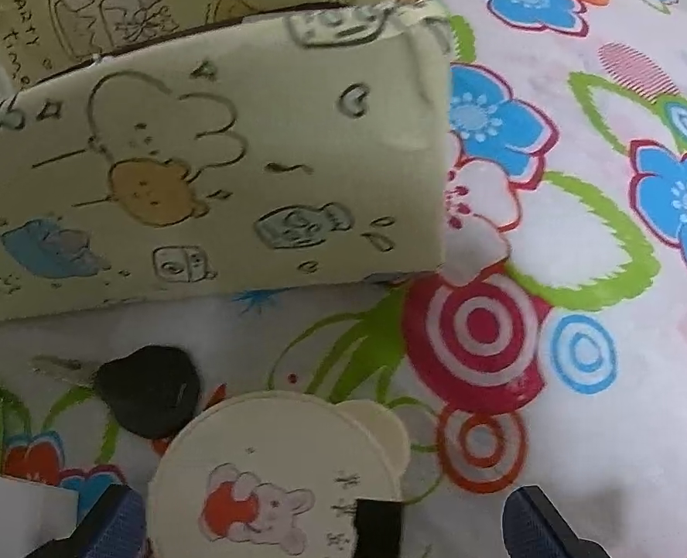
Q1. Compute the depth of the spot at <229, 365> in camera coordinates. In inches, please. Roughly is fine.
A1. Around 6 in.

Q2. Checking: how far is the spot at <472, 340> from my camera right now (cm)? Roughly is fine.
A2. About 15 cm.

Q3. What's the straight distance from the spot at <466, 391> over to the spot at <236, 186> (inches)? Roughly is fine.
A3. Estimated: 4 in.

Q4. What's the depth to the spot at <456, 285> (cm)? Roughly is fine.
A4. I'd estimate 16 cm.

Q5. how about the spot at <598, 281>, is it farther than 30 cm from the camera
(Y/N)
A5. N

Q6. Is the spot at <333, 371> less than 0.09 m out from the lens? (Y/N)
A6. N

